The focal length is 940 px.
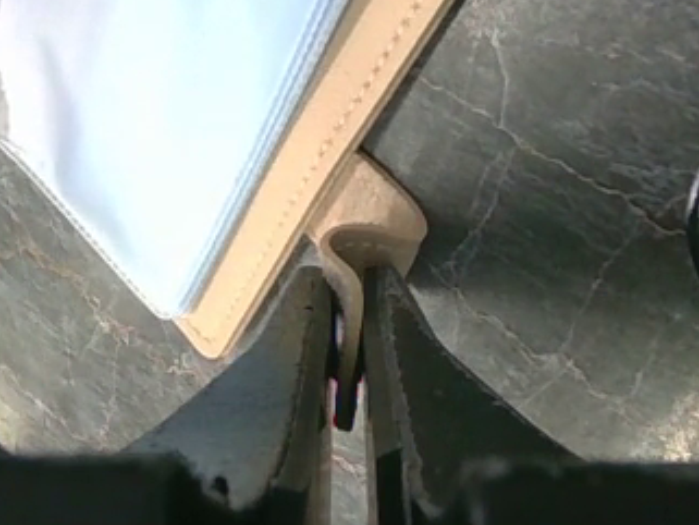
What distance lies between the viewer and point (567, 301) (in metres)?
0.137

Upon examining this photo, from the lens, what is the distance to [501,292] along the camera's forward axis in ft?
0.473

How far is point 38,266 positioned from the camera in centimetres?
22.3

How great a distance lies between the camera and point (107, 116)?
6.46 inches

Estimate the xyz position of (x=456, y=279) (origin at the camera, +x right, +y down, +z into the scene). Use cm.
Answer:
(1.7, 0.2, 14.8)

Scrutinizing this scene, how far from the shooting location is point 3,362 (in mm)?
260

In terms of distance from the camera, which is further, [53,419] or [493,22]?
[53,419]

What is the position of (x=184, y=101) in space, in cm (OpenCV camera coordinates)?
(-2.7, -2.6, 15.1)

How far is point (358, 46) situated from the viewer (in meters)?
0.131

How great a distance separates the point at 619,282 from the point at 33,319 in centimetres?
15.8

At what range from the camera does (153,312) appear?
0.203m

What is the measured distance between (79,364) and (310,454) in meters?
0.168

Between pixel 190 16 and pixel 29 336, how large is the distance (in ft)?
0.426

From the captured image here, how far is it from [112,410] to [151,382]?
2.4 cm

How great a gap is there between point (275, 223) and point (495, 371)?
0.142 ft

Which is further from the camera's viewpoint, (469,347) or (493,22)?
(469,347)

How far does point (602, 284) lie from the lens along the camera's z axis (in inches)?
5.22

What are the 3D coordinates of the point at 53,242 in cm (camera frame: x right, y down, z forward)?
(-6.7, -0.5, 21.4)

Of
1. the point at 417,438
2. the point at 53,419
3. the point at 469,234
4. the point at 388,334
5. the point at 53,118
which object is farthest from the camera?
the point at 53,419

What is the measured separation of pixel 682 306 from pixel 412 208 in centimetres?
4.2

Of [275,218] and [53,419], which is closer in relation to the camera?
[275,218]

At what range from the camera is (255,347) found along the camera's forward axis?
4.25 inches

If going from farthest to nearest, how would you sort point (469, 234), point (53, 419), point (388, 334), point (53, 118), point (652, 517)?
point (53, 419), point (53, 118), point (469, 234), point (388, 334), point (652, 517)
